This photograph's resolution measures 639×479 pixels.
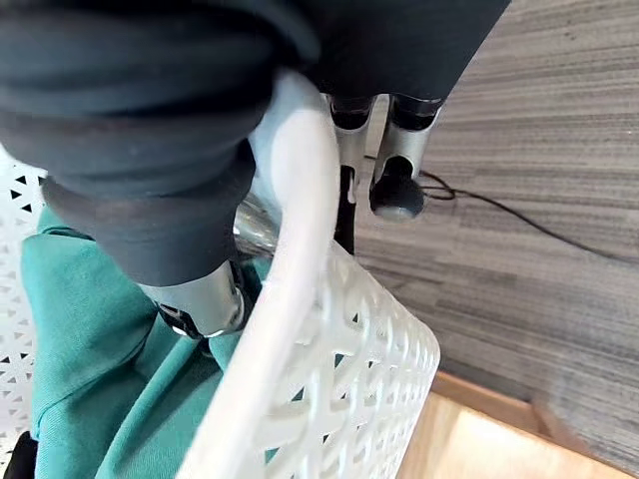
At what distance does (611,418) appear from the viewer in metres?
0.420

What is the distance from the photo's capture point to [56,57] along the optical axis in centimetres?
3.4

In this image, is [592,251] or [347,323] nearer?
[347,323]

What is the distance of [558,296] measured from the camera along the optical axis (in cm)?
50.2

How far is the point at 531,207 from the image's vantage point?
57.1 centimetres

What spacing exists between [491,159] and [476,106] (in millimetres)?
157

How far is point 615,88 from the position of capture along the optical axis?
1.816 ft

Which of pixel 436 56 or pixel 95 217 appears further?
pixel 436 56

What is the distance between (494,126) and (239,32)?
78.4 centimetres

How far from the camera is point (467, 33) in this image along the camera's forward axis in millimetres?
70

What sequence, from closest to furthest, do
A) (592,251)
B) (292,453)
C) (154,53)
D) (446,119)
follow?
(154,53)
(292,453)
(592,251)
(446,119)

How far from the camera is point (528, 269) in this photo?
539mm

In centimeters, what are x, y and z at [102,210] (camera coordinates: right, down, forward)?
(-3.3, -0.6, 4.8)

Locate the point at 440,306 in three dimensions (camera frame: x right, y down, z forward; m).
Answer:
(0.252, 0.112, 0.599)

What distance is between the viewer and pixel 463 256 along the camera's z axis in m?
0.608

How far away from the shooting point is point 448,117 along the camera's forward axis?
74.1cm

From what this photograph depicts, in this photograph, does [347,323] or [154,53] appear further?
[347,323]

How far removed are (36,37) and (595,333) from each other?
64.9cm

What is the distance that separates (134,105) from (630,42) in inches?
35.73

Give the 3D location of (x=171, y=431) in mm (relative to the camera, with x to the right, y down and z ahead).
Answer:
(-47, 60, 99)

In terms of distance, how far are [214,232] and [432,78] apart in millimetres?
75

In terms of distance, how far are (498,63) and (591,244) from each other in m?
0.483

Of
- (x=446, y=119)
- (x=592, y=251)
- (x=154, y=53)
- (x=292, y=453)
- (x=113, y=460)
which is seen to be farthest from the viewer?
(x=446, y=119)
